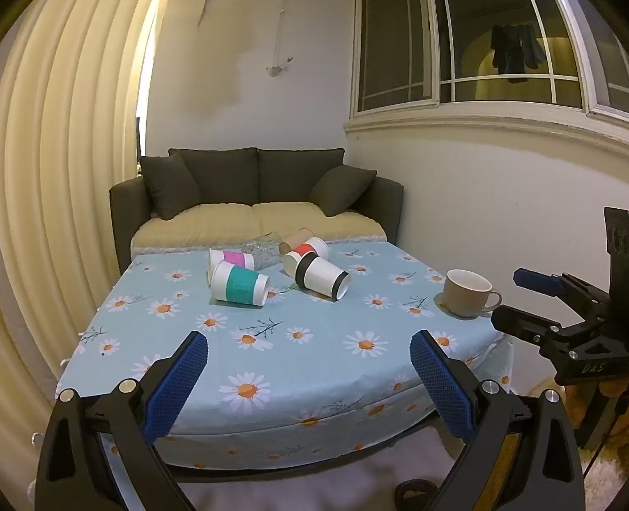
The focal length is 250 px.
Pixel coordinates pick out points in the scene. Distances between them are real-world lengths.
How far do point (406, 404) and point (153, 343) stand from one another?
1.336 feet

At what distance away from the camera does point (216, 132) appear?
1375 millimetres

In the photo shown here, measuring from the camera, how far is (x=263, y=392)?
0.260m

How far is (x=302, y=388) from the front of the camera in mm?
272

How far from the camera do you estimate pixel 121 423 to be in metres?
0.045

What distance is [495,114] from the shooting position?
1.944ft

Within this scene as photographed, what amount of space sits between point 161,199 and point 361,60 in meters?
1.513

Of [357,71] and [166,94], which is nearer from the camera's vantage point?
[166,94]

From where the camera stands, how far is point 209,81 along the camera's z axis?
4.039 ft

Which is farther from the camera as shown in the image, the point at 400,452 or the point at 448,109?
the point at 448,109

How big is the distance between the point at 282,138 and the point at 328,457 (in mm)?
1639

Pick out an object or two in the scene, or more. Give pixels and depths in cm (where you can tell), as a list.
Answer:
- beige mug (468, 293): 39.7 cm
- pink-banded cup (231, 259)
- curtain (63, 173)
- red-banded cup (309, 248)
- teal-banded cup (240, 289): 40.6 cm
- clear glass (262, 251)

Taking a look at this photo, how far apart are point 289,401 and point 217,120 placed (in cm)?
159.9

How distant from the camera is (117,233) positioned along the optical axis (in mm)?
796

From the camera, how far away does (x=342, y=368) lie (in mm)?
307

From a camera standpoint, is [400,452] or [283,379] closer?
[283,379]

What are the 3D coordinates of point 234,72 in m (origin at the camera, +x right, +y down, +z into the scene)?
(-0.502, -1.177, 1.257)

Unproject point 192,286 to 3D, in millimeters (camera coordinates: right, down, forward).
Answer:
(-250, 62, 474)
